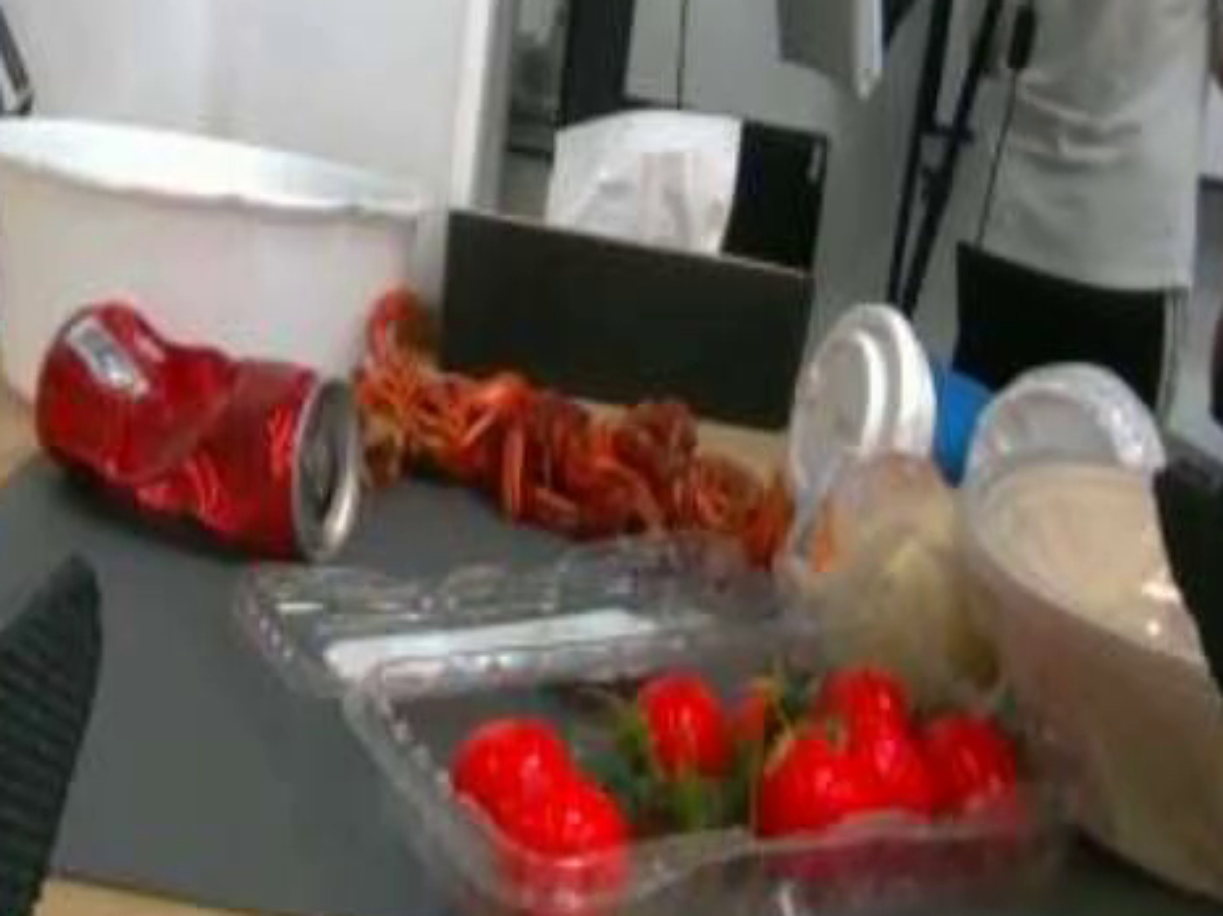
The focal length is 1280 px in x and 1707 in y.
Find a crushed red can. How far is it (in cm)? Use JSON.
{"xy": [237, 447], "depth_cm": 45.4}
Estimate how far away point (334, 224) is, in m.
0.553
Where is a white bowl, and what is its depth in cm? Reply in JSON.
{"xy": [253, 250], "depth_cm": 53.6}
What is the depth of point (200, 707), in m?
0.361
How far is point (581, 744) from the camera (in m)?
0.346
